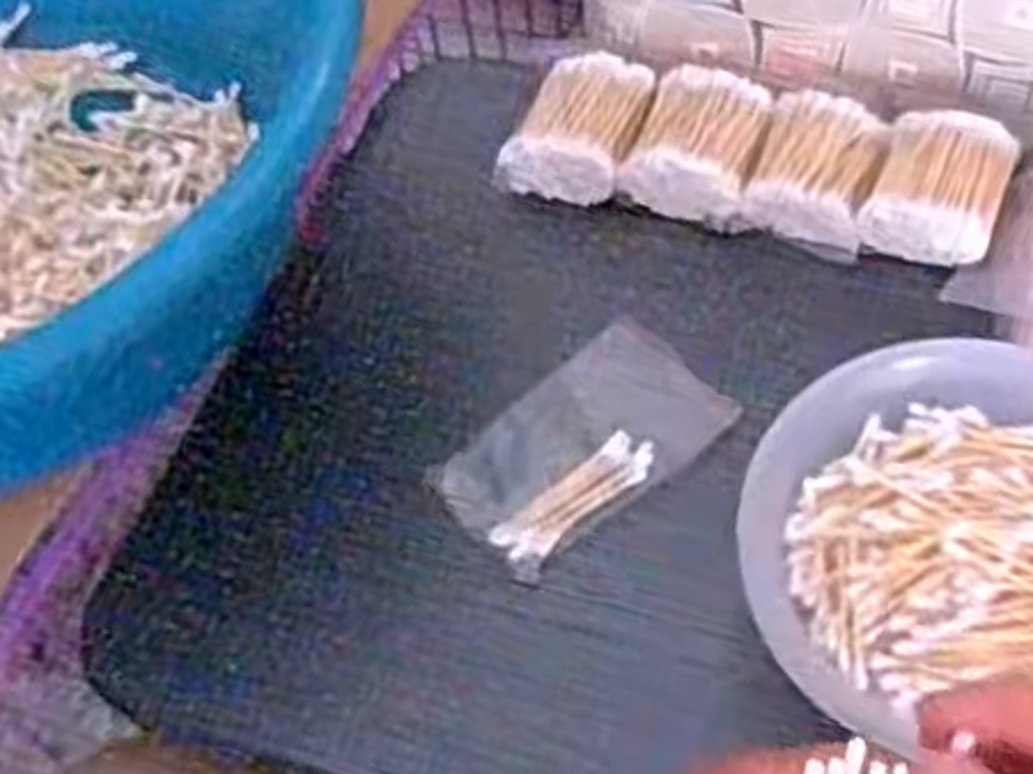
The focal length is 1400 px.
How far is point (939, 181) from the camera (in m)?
0.647
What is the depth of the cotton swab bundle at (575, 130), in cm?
70.0
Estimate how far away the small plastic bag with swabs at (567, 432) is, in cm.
61.3
